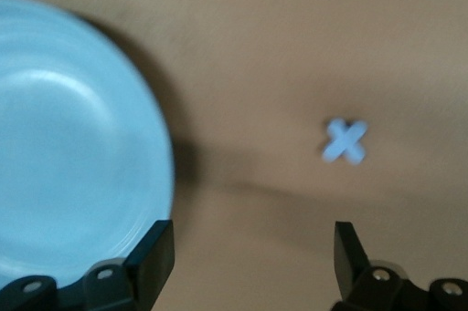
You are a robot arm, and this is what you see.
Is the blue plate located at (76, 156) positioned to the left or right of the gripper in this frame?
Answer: left
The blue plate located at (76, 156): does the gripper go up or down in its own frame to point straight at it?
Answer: up
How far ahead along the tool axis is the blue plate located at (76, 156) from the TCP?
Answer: 6.1 centimeters
